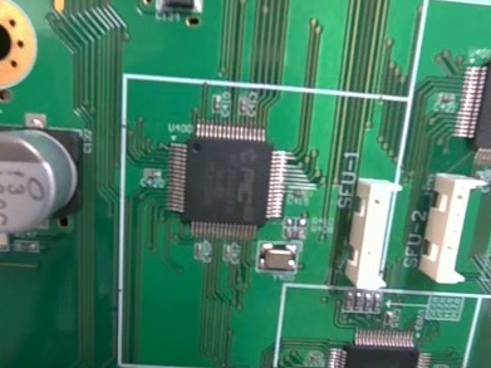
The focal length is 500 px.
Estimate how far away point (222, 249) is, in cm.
6.0
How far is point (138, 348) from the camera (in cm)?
6.4
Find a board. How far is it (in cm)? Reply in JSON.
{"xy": [172, 38], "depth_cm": 5.3}
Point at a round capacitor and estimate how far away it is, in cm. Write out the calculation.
Pixel: (3, 181)
Edges: (15, 129), (15, 232)
Size in pixels = 232 − 129 = 103 px
Actual size ≈ 1.0 cm
Distance from the camera = focal length × actual size ÷ size in pixels = 500 × 1.0 ÷ 103 = 4.9 cm
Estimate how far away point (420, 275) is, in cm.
6.2
